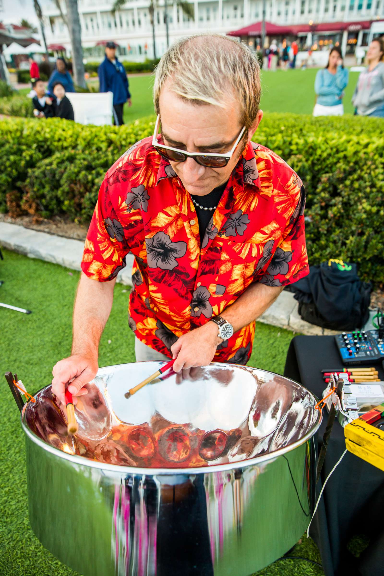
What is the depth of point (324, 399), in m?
0.750
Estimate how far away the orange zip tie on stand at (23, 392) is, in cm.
72.9
